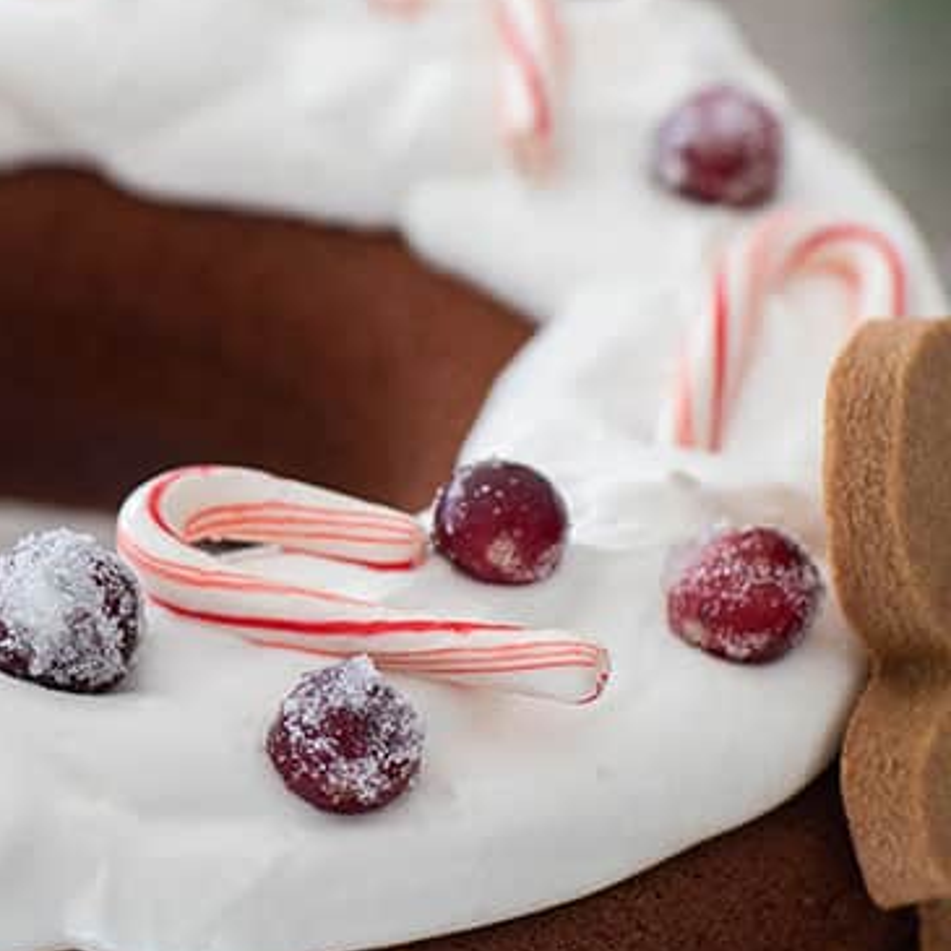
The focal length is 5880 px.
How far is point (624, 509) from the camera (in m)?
0.649
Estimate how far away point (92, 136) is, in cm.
73.4
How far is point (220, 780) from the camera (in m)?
0.615
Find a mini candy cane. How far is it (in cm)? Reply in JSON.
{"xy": [326, 613], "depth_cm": 62.9}
